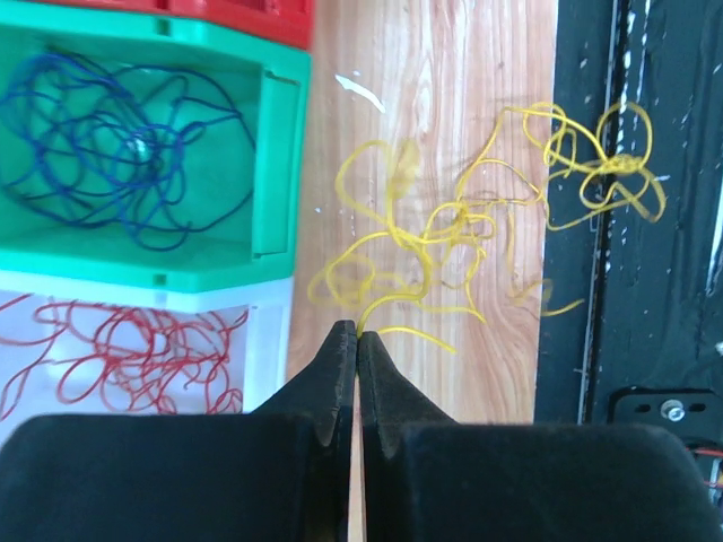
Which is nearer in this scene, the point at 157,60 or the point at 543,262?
the point at 157,60

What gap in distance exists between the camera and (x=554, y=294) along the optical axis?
314mm

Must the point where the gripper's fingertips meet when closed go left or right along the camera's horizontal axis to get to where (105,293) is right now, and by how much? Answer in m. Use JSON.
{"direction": "left", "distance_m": 0.123}

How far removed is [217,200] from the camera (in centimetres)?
29.6

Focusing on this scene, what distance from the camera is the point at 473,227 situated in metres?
0.30

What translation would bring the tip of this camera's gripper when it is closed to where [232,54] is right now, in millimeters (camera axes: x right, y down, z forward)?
(-57, -117, 70)

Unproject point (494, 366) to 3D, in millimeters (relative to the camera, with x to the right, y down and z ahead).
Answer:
(88, 63, 323)

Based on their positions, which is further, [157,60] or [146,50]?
[157,60]

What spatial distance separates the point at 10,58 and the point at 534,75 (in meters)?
0.29

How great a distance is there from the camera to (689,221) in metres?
0.30

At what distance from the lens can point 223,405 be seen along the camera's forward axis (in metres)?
0.32

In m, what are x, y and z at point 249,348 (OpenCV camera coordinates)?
(-0.064, 0.044, 0.276)

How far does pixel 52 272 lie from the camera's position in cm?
23.2

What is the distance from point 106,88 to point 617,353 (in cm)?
35.6

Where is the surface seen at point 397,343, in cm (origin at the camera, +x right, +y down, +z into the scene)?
(2.3, 4.8, 32.1)

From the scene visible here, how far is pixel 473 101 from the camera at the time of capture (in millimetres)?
283

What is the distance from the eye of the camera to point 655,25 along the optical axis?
0.27 m

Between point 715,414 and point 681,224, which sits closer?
point 681,224

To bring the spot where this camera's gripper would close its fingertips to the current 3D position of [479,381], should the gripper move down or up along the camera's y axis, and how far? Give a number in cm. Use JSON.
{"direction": "down", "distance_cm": 5.4}

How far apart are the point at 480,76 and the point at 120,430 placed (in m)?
0.29

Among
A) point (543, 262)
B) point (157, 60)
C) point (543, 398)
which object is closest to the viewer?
point (157, 60)

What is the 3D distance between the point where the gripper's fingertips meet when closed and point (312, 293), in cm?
16.8

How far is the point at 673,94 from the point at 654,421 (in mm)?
208

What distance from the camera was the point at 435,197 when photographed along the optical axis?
29.7cm

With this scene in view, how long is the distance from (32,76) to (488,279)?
11.61 inches

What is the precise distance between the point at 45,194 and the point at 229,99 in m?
0.13

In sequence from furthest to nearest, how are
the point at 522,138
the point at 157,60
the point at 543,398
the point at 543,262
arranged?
the point at 543,398
the point at 543,262
the point at 522,138
the point at 157,60
